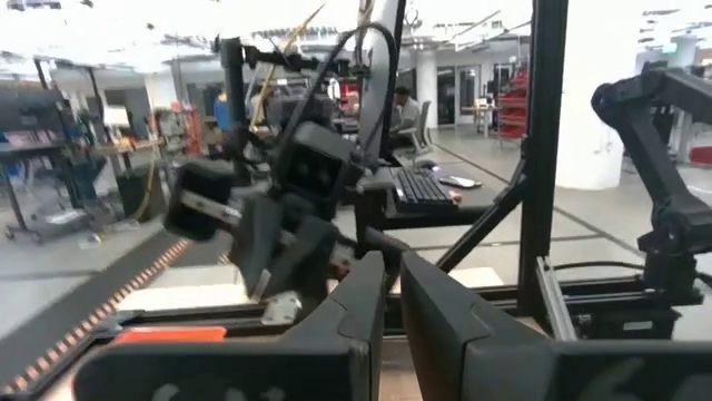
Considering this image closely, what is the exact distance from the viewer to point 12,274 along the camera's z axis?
293.6 cm

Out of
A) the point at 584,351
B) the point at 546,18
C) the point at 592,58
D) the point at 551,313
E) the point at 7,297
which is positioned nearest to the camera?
the point at 584,351

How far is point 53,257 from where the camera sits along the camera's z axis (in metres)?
3.227

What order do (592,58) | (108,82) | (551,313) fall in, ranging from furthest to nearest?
(108,82), (592,58), (551,313)

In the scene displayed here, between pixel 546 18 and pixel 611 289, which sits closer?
pixel 546 18

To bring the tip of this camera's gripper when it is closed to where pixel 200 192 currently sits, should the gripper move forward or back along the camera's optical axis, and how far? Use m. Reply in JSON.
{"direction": "forward", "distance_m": 0.163}

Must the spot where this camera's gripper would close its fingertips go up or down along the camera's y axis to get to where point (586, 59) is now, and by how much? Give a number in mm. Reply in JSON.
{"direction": "up", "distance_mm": 1472}

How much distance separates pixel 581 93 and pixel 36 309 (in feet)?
16.565

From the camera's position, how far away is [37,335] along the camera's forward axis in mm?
2114

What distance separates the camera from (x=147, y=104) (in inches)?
181.04

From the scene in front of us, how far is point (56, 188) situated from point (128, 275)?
2.346 meters

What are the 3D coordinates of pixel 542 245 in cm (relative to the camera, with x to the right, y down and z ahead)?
(27.9, 6.3, 54.7)

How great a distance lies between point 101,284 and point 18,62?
3119 millimetres

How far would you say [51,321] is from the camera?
225.1 cm

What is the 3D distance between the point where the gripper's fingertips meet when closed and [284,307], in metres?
0.554

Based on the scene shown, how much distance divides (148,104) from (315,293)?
207.16 inches

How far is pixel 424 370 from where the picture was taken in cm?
7.9

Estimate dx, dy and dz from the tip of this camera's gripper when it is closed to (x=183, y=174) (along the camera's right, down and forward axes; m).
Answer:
(-0.141, -0.041, 0.157)

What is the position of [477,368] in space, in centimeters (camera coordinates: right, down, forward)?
(1.7, 2.4, 5.2)

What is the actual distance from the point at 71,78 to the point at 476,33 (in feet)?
16.640

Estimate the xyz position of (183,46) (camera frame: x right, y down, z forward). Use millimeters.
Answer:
(-2206, -1973, 4469)

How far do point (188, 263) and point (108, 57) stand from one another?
3146 mm

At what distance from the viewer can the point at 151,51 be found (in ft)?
14.646

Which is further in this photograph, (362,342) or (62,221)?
(62,221)

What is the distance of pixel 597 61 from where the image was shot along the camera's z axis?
3.562 m

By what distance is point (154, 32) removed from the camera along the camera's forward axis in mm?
4372

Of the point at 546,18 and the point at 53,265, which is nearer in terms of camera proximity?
the point at 546,18
